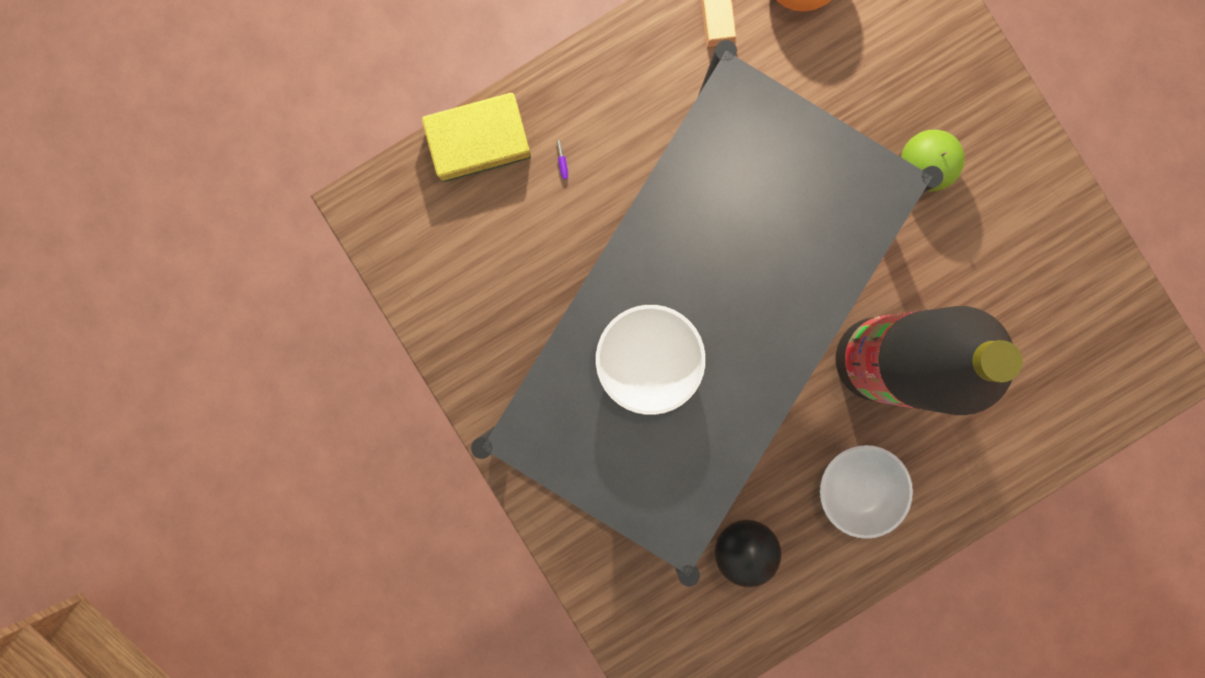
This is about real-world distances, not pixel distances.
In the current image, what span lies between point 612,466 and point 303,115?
1233mm

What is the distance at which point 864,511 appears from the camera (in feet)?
3.258

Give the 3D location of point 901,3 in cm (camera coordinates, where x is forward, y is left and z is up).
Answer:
(100.6, -31.4, 35.3)

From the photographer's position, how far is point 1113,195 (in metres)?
1.781

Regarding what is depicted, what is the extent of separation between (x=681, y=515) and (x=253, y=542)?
1.208 m

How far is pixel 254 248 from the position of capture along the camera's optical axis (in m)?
1.779

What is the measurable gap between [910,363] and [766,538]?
0.867 ft

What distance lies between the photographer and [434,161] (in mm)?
971

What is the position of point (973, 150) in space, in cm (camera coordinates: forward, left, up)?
(100.3, -38.9, 19.8)

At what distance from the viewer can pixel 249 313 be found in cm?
177.7

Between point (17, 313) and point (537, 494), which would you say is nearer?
point (537, 494)

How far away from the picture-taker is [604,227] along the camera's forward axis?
100.2 cm

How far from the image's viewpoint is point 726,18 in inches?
38.66

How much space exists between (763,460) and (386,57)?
1168 mm

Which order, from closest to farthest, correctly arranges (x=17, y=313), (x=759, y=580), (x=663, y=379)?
(x=663, y=379) < (x=759, y=580) < (x=17, y=313)

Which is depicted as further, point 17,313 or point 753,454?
point 17,313

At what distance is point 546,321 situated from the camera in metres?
1.000

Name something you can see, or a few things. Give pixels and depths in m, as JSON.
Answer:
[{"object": "bowl", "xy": [866, 492], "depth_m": 0.994}]
